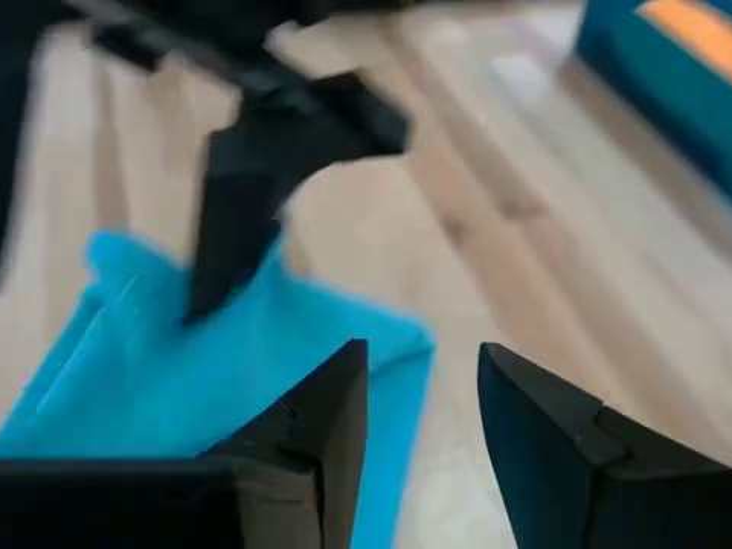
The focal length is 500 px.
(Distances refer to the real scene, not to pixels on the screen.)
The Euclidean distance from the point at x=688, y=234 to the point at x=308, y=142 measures 29.2 cm.
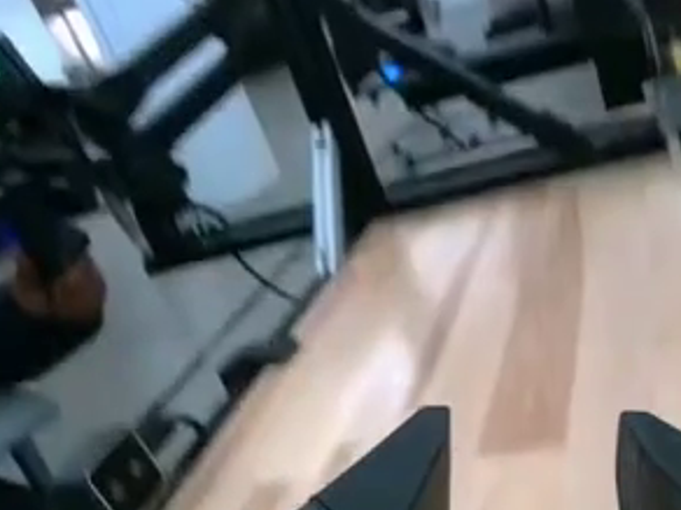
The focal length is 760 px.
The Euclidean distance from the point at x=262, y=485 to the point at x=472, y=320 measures 17.7 cm.
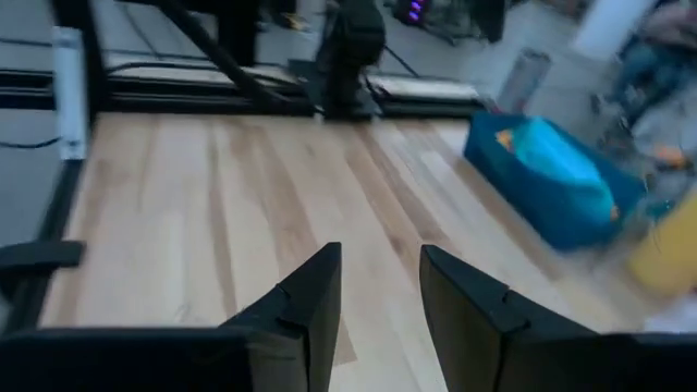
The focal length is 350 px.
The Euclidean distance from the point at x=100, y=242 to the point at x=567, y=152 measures 57.6 cm.
